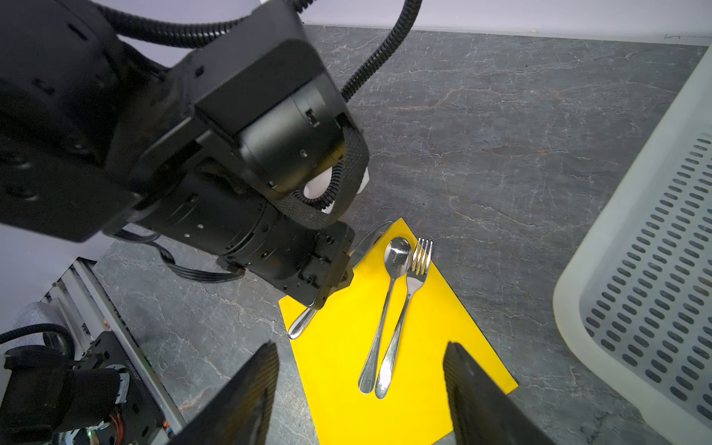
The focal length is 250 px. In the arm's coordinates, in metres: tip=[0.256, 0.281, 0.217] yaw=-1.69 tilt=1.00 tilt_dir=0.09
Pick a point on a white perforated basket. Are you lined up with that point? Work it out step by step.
White perforated basket: pixel (634, 286)
Spot straight below the gripper: (415, 359)
Offset right in the image ~ 0.208 m
Offset up in the image ~ 0.053 m
Image right, in the arm's axes = (cos(yaw), sin(yaw)) = (cos(-1.69), sin(-1.69)) = (-0.119, -0.993)
Image up, in the arm's axes = (-sin(yaw), cos(yaw)) = (0.993, -0.119)
Move = offset right * image right + offset up * image up = 0.208 * (-0.119, -0.993) + 0.053 * (0.993, -0.119) = (0.028, -0.213) m
Goal = tip + move = (0.256, 0.281) + (0.028, -0.213) = (0.284, 0.068) m
Length of the move = sqrt(0.028**2 + (-0.213)**2) = 0.215 m
Lined up (within 0.02 m)? 0.215 >= 0.02, so no
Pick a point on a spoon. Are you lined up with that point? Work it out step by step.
Spoon: pixel (396, 258)
Spot straight below the gripper: (415, 359)
Offset right in the image ~ -0.011 m
Offset up in the image ~ 0.103 m
Image right, in the arm's axes = (cos(yaw), sin(yaw)) = (cos(-1.69), sin(-1.69)) = (-0.119, -0.993)
Image up, in the arm's axes = (-sin(yaw), cos(yaw)) = (0.993, -0.119)
Move = offset right * image right + offset up * image up = -0.011 * (-0.119, -0.993) + 0.103 * (0.993, -0.119) = (0.104, -0.001) m
Goal = tip + move = (0.256, 0.281) + (0.104, -0.001) = (0.360, 0.280) m
Length of the move = sqrt(0.104**2 + (-0.001)**2) = 0.104 m
Lined up (within 0.02 m)? 0.104 >= 0.02, so no
